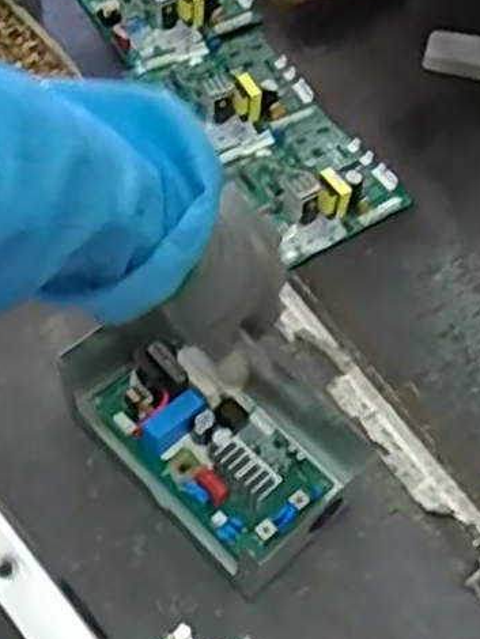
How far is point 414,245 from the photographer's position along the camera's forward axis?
2.417ft

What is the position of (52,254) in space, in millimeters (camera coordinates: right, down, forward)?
(-81, -28, 368)

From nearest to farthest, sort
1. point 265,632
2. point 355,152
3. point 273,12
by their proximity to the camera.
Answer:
1. point 265,632
2. point 355,152
3. point 273,12

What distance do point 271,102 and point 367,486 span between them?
374 mm

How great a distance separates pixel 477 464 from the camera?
0.628 meters

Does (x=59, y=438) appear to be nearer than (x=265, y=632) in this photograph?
No

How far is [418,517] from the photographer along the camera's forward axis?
598 millimetres

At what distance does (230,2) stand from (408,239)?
330 mm

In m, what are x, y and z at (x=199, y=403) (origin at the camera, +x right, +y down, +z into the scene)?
(-0.027, 0.056, 0.573)

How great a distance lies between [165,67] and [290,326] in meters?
0.312

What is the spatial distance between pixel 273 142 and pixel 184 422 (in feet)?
1.037

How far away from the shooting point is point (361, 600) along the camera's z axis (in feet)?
1.849

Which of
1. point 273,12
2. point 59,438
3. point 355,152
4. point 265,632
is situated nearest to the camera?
point 265,632

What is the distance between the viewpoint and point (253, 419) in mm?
597

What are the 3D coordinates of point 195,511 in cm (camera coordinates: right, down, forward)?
(-2.9, 12.6, 56.0)

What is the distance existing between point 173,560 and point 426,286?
31.0cm

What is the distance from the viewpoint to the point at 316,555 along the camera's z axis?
57.3 centimetres

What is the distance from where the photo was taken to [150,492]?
577 millimetres

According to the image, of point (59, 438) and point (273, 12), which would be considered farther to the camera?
point (273, 12)

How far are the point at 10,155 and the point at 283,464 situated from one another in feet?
1.085

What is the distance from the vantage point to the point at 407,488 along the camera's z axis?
0.611 m

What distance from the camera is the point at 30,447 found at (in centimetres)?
60.8
